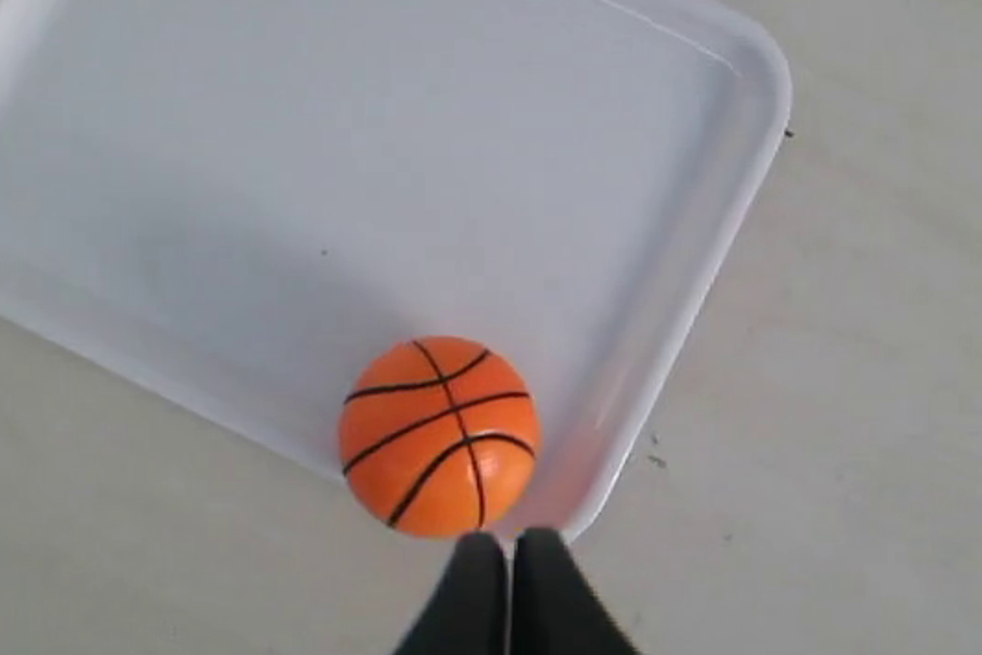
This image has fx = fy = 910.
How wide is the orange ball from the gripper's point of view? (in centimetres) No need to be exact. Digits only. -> 6
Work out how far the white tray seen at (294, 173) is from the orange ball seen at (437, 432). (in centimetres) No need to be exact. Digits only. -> 12
